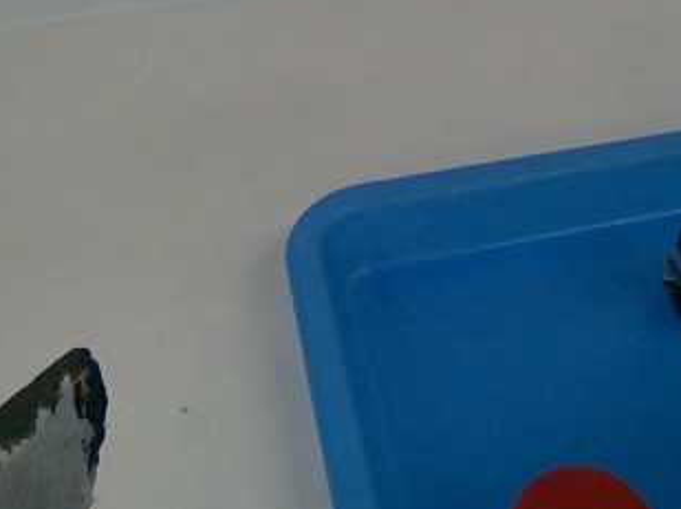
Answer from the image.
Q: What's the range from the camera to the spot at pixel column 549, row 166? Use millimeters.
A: Its depth is about 380 mm.
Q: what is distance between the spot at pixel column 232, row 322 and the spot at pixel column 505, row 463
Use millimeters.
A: Best guess: 124 mm.
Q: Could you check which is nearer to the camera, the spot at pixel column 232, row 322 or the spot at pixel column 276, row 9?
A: That's the spot at pixel column 232, row 322.
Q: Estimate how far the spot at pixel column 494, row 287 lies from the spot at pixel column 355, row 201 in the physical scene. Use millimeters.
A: The distance is about 69 mm.
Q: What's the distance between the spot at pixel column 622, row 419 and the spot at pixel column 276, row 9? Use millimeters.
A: About 319 mm apart.
